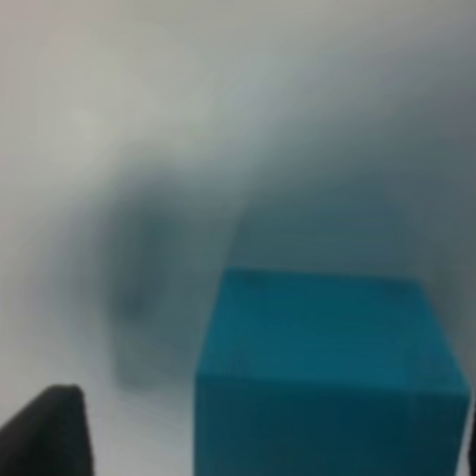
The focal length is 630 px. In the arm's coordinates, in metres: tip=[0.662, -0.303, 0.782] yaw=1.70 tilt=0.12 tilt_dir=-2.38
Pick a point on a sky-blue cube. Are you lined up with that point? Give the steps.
Sky-blue cube: pixel (329, 381)
Where the gripper would land: (265, 409)
Error right in the image ≈ 0.009 m
Error up in the image ≈ 0.017 m
Image right, in the arm's axes = (cos(yaw), sin(yaw)) = (cos(1.70), sin(1.70)) = (-0.129, 0.992)
Image up, in the arm's axes = (-sin(yaw), cos(yaw)) = (-0.992, -0.129)
Move = error right * image right + error up * image up = 0.009 * (-0.129, 0.992) + 0.017 * (-0.992, -0.129) = (-0.018, 0.007) m
Target = tip + move = (0.662, -0.303) + (-0.018, 0.007) = (0.644, -0.296) m
Distance to move = sqrt((-0.018)^2 + 0.007^2) = 0.019 m
Lined up (within 0.02 m)? 0.019 < 0.02, so yes
